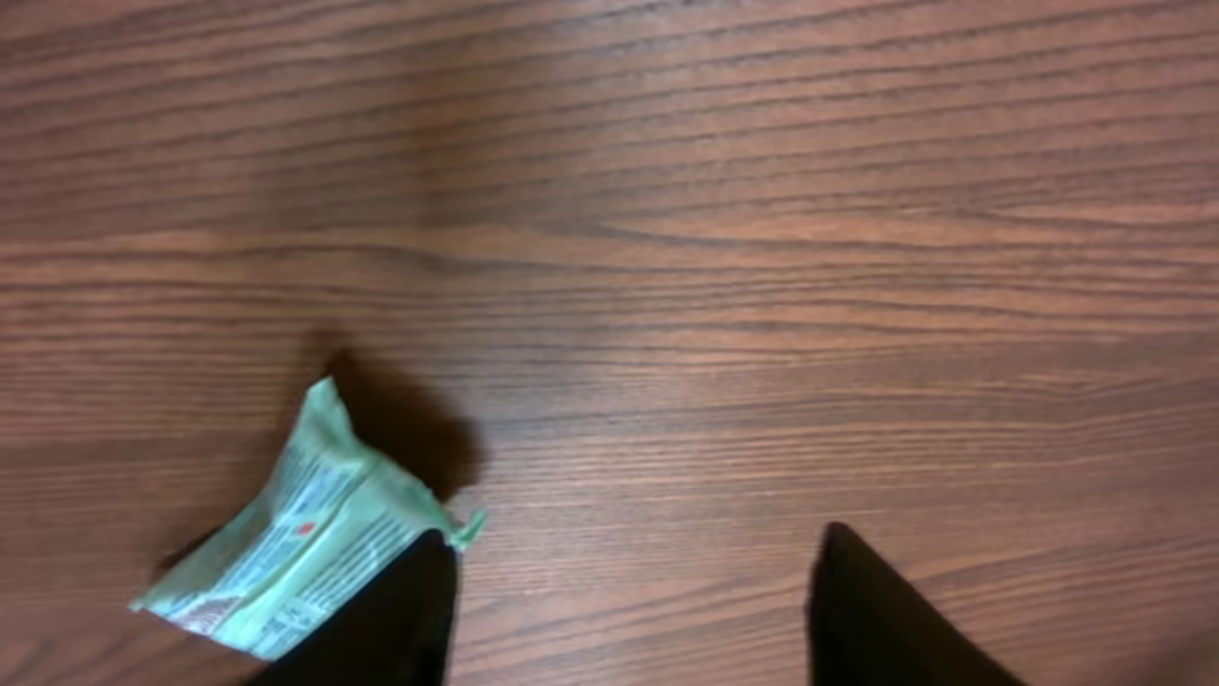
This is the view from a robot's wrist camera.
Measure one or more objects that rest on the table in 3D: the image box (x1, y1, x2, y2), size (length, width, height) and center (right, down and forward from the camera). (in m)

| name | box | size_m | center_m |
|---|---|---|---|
| light green candy wrapper | [131, 377, 484, 659] | [0.108, 0.066, 0.039] | [-0.107, 0.069, 0.222] |

